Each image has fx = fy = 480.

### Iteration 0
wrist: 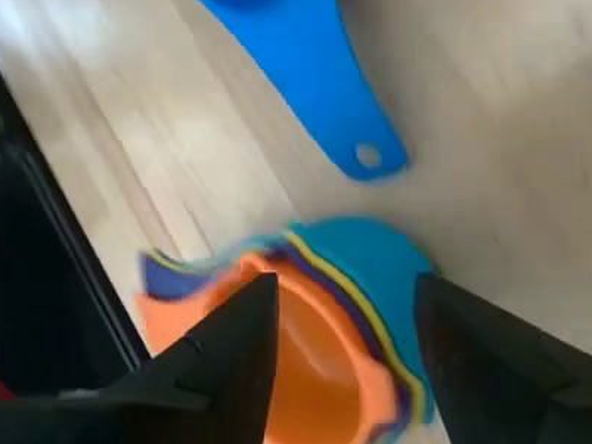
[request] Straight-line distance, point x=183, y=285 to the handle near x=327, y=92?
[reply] about 0.089 meters

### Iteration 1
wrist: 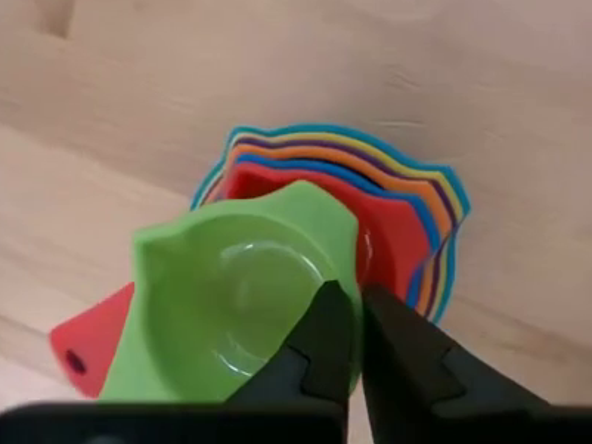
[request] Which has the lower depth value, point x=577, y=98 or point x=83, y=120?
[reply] point x=577, y=98
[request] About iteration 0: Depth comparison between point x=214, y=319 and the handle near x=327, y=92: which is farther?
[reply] the handle near x=327, y=92
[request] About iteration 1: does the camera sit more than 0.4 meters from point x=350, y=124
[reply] no
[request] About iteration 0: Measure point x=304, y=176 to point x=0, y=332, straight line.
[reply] about 0.533 meters
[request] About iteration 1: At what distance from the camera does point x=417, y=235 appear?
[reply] about 0.132 meters
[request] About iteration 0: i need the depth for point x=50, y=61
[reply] about 0.318 meters
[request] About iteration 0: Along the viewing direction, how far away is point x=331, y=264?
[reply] about 0.144 meters
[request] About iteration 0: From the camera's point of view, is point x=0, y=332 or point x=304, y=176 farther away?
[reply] point x=0, y=332
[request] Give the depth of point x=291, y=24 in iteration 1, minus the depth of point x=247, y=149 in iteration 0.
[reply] -0.040 meters
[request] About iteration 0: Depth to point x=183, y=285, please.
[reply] about 0.183 meters
